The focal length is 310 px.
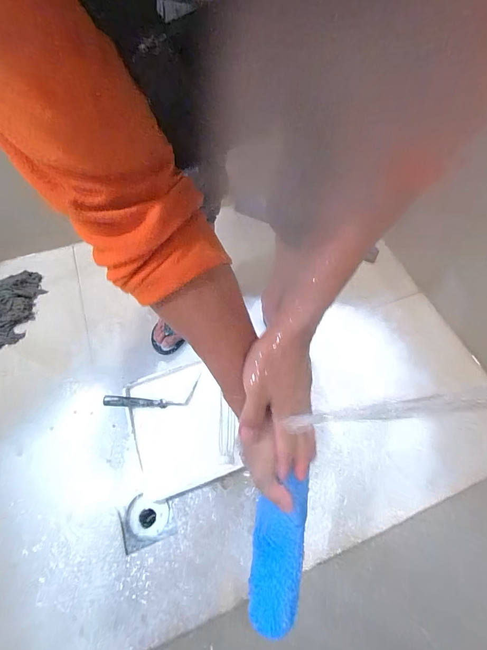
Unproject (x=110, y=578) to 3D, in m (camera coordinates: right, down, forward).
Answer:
(-0.283, 0.539, 0.666)

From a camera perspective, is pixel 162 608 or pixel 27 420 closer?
pixel 162 608

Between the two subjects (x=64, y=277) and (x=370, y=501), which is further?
(x=64, y=277)

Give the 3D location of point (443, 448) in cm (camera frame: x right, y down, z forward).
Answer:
(50.8, 31.2, 79.2)

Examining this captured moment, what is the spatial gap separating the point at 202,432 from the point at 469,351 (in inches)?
30.01

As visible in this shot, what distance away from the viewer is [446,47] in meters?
0.191

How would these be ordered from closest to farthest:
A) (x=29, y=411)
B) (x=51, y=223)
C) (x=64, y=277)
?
(x=29, y=411) < (x=64, y=277) < (x=51, y=223)

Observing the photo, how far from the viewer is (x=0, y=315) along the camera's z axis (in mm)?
923

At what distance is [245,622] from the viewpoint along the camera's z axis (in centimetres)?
64.2

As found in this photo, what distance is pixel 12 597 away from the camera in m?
0.653

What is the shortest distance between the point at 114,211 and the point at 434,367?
3.066 ft

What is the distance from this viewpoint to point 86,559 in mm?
680

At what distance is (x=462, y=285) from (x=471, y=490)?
1.749 feet

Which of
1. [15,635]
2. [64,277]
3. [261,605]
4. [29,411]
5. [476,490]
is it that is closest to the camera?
[261,605]

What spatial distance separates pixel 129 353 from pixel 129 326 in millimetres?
84

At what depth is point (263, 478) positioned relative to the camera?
1.107ft

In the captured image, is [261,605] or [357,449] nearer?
[261,605]

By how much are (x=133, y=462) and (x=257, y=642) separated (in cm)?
44.4

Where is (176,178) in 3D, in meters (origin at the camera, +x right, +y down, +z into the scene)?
(-0.055, -0.120, 0.255)

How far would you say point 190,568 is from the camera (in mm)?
667

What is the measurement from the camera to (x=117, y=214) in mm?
233

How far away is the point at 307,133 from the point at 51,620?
37.46 inches

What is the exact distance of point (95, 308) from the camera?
96.4cm
